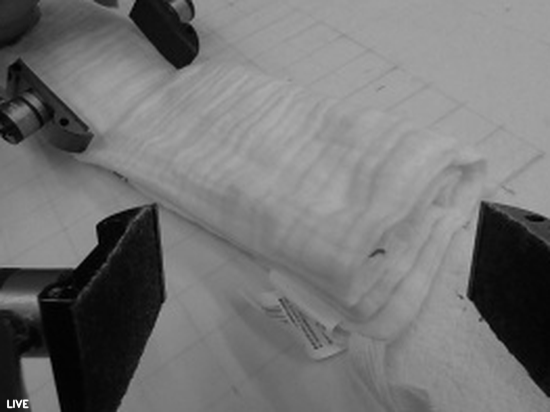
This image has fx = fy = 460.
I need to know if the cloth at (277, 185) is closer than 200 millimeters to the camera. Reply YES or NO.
YES

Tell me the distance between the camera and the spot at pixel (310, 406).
about 129 millimeters

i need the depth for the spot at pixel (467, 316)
about 139 millimeters

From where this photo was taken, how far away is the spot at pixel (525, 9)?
about 231 millimeters

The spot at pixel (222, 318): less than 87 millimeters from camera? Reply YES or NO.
NO

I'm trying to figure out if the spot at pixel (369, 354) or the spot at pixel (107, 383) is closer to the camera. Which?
the spot at pixel (107, 383)

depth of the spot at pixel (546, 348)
about 77 millimeters

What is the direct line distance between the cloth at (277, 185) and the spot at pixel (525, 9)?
about 174 millimeters

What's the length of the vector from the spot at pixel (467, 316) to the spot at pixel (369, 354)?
about 33 millimeters

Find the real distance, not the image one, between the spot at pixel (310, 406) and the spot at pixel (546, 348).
about 72 millimeters

